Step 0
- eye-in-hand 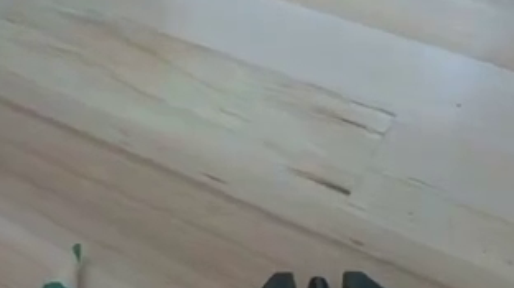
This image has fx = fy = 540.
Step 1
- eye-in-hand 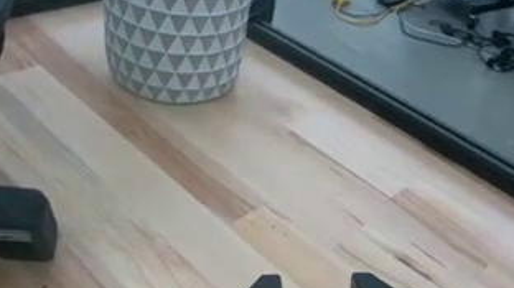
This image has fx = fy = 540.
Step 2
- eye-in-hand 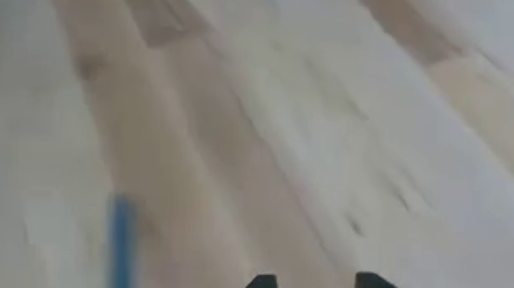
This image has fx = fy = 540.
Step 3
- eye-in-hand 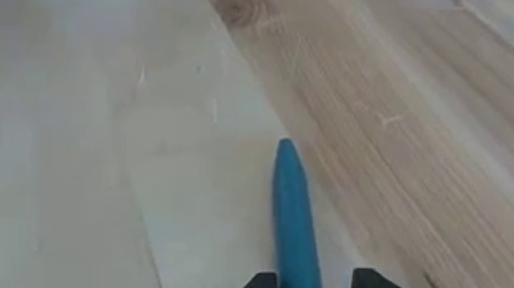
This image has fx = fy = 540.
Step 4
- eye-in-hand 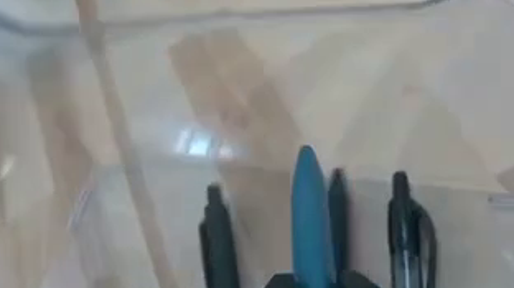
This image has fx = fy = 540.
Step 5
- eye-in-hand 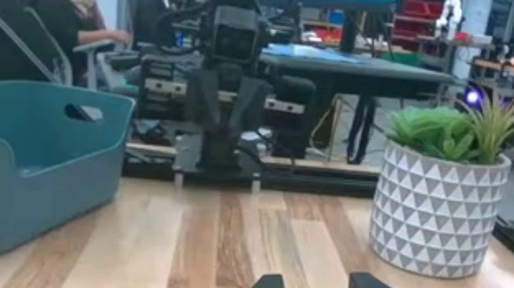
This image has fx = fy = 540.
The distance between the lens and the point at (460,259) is 54.1 centimetres.
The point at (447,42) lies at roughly 505.9 centimetres from the camera.
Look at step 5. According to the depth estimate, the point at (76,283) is 46.1 centimetres from the camera.
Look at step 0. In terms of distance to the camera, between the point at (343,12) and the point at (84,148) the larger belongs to the point at (343,12).
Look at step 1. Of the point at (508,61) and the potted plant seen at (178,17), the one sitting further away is the point at (508,61).
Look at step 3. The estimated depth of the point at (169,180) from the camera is 9.9 centimetres.
